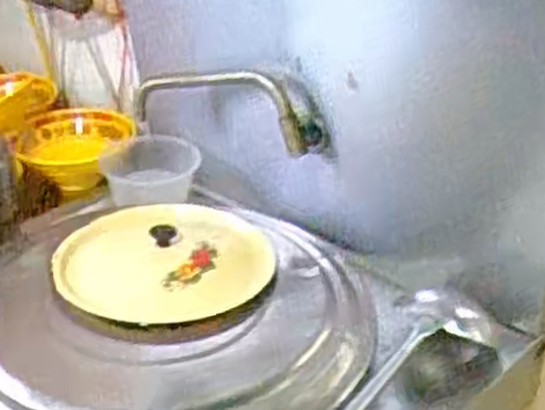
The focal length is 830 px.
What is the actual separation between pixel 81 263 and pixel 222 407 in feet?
0.86

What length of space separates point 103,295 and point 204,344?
12.9cm

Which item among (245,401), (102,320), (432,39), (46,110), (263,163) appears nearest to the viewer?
(245,401)

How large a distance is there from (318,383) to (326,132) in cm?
35.3

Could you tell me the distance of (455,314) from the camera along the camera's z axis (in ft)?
3.01

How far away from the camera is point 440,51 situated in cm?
103.2

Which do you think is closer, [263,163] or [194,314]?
[194,314]

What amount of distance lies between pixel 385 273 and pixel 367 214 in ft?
0.30

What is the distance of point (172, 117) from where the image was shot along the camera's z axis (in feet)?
3.84

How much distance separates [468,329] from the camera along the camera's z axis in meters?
0.92

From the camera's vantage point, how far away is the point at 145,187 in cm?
125.9

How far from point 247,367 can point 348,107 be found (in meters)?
0.37

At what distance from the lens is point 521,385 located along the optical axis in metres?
1.01

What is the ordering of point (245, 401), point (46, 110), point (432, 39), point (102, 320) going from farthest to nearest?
point (46, 110) → point (432, 39) → point (102, 320) → point (245, 401)

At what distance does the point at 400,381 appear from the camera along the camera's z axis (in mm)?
852

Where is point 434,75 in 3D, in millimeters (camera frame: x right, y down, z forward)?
(200, -160, 1049)

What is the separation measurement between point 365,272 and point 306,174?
152 mm

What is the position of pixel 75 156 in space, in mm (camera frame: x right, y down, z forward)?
(-292, -71, 1225)

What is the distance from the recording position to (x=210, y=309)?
88.2 centimetres

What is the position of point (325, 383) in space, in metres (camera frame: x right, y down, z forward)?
(0.053, 0.178, 0.829)

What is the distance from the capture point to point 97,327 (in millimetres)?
868

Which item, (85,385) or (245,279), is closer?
(85,385)

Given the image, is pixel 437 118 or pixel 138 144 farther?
pixel 138 144
